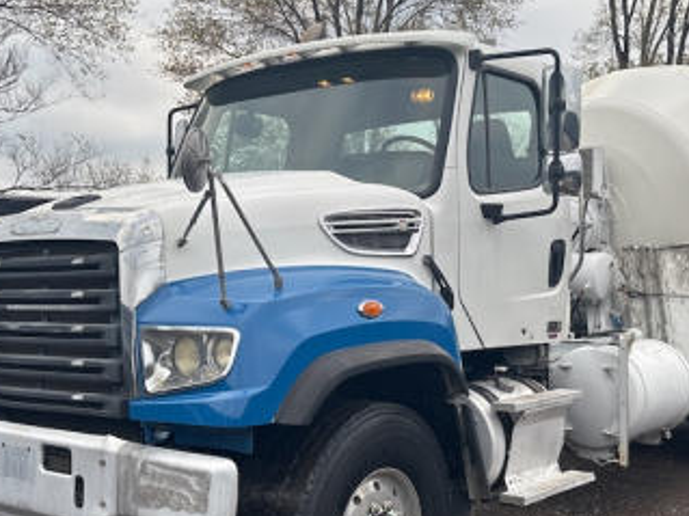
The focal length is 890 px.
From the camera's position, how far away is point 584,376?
5.08 metres

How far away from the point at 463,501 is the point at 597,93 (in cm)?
444

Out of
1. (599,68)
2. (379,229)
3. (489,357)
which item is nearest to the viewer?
(379,229)

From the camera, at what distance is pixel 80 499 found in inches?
118

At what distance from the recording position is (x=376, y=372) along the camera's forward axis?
3.52m

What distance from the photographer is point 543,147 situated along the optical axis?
4.65 meters

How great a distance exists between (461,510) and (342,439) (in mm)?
1010

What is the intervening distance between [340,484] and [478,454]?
0.92 m

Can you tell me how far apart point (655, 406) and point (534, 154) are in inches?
77.0

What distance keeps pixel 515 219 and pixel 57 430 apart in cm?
240

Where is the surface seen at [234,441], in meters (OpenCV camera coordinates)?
(-0.37, 0.63, 3.07)

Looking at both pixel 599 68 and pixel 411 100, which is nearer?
pixel 411 100

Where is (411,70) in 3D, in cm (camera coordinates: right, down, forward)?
(33, -91, 438)

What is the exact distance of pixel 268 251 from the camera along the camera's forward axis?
3449mm

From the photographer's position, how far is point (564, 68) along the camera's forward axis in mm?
4414

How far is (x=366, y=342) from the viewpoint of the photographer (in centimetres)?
329

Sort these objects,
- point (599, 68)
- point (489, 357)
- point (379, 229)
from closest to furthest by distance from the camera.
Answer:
point (379, 229)
point (489, 357)
point (599, 68)

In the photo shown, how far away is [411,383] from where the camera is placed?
12.2 ft

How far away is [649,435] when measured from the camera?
5734 mm

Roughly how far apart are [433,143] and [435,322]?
102 centimetres

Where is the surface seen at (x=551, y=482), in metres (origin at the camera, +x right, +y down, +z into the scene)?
(1.01, 1.10, 4.21)

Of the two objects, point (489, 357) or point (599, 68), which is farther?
point (599, 68)

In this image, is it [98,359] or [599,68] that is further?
[599,68]
